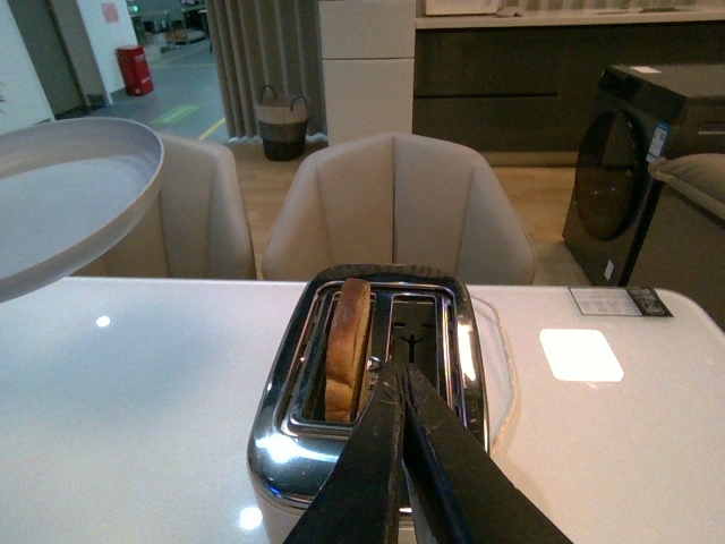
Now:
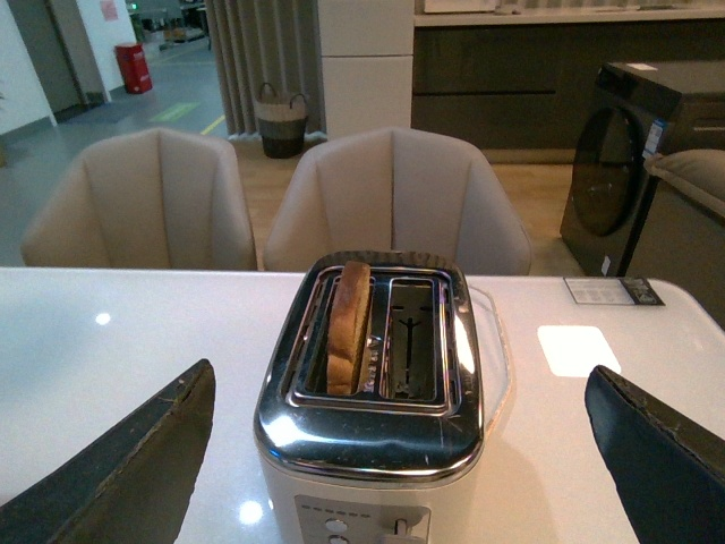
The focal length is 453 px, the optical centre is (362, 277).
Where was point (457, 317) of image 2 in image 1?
[460, 336]
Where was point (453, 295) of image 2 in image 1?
[457, 312]
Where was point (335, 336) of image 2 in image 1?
[334, 360]
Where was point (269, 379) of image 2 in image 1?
[264, 404]
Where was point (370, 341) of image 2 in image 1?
[371, 363]
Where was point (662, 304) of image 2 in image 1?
[670, 315]
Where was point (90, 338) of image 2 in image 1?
[84, 349]
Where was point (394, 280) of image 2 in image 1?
[396, 296]
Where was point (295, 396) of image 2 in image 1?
[291, 423]
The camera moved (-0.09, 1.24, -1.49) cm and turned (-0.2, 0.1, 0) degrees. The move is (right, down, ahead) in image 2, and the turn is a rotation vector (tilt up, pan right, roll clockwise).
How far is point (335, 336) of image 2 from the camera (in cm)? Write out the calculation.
In image 1: (334, 360)
Lens distortion: small
With the camera's turn undone = (334, 360) rotated by (0.2, -0.1, 0) degrees = (333, 358)
Disparity in y = 358 - 336 = 22 px
Pixels from centre = 358 - 277 = 81 px
Depth = (focal length * move down - pixels from centre * move ahead) / disparity = (453 * 1.24 - 81 * (-1.49)) / 22 = (561.72 - (-120.69)) / 22 = 682.41 / 22 = 31.0 cm
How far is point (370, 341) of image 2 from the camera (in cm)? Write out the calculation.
In image 1: (371, 363)
Lens distortion: small
With the camera's turn undone = (371, 363) rotated by (0.2, -0.1, 0) degrees = (370, 361)
Disparity in y = 361 - 341 = 20 px
Pixels from centre = 361 - 277 = 84 px
Depth = (focal length * move down - pixels from centre * move ahead) / disparity = (453 * 1.24 - 84 * (-1.49)) / 20 = (561.72 - (-125.16)) / 20 = 686.88 / 20 = 34.3 cm
